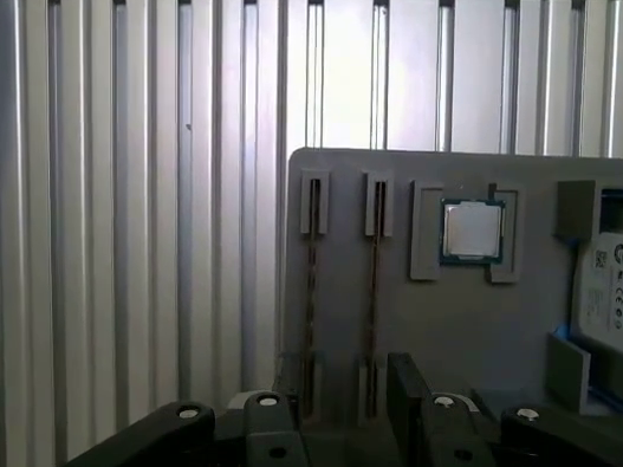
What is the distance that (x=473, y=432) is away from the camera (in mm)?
97

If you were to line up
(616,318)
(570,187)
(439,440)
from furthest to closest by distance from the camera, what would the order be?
(570,187), (616,318), (439,440)

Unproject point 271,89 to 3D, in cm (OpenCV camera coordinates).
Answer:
(-2.4, -8.7, 28.0)

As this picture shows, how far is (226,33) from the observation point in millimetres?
279

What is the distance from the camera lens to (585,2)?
0.895 ft

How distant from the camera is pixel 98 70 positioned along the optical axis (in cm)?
28.2

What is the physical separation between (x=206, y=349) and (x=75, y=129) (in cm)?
15.8

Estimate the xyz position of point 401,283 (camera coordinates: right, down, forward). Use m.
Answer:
(0.054, 0.030, 0.281)

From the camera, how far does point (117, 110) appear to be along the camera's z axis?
28.3cm

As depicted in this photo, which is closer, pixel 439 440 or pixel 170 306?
pixel 439 440

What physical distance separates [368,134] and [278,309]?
0.394ft

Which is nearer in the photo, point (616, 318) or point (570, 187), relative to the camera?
point (616, 318)

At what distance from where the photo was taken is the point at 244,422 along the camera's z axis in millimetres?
104

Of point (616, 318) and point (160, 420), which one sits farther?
point (616, 318)

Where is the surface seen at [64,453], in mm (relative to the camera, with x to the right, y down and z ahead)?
(-158, 141, 300)

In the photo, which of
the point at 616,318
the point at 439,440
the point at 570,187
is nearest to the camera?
the point at 439,440

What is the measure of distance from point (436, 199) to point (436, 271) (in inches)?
1.64

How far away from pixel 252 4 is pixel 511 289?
233mm

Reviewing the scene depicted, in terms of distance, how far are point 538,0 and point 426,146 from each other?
11.0cm

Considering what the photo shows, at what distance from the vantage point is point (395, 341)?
0.284 metres

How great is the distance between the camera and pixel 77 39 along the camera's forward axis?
280mm

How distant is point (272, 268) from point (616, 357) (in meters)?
0.191

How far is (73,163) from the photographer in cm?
28.6
